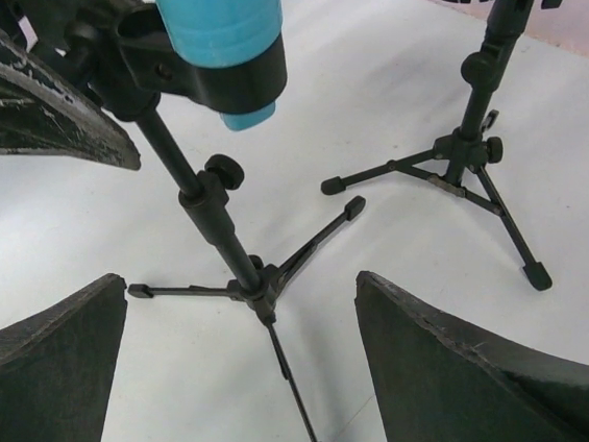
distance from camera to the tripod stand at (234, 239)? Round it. Around 10 inches.
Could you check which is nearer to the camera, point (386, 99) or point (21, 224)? Point (21, 224).
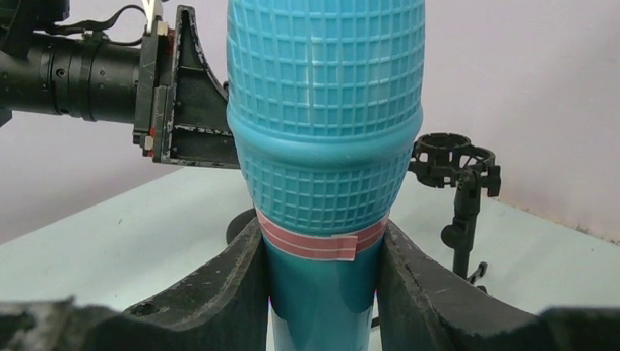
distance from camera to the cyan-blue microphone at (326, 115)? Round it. Around 3 inches.
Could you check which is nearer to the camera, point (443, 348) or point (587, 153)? Point (443, 348).
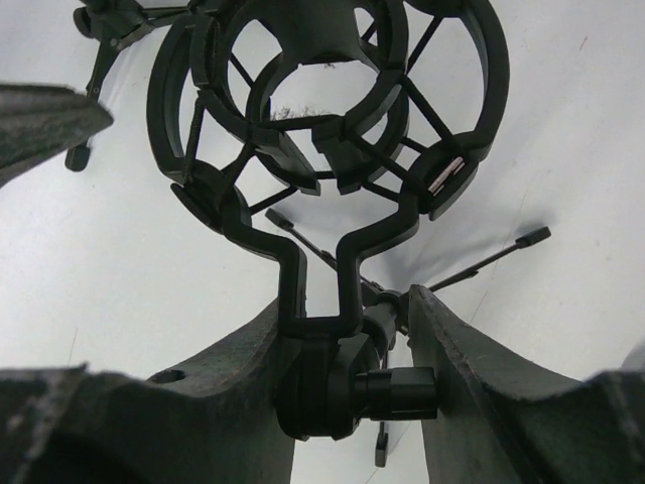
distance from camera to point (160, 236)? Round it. Around 14 inches.
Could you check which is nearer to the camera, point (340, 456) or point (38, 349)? Point (340, 456).
